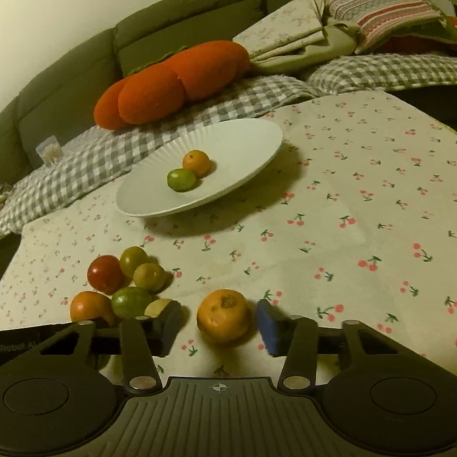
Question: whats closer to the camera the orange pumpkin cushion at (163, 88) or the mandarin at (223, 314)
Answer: mandarin

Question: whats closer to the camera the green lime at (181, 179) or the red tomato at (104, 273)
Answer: red tomato

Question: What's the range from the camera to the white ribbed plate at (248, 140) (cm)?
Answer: 31.6

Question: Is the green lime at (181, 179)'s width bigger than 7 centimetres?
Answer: no

